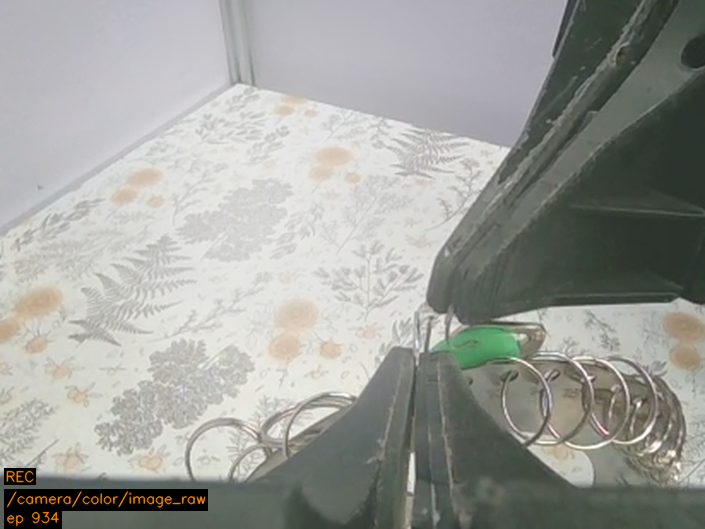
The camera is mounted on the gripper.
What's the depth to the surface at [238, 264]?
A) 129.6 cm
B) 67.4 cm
B) 67.4 cm
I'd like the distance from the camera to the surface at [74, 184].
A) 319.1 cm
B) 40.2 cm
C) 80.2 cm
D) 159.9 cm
C) 80.2 cm
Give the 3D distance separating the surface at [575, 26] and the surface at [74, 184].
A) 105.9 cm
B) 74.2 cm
B) 74.2 cm
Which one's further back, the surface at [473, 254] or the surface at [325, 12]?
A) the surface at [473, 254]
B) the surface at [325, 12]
B) the surface at [325, 12]
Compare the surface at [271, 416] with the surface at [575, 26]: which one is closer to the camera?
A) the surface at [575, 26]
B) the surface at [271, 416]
A) the surface at [575, 26]
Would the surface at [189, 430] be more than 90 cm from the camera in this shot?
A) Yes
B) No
B) No
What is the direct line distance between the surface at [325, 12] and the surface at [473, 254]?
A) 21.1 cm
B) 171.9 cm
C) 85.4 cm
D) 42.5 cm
C) 85.4 cm
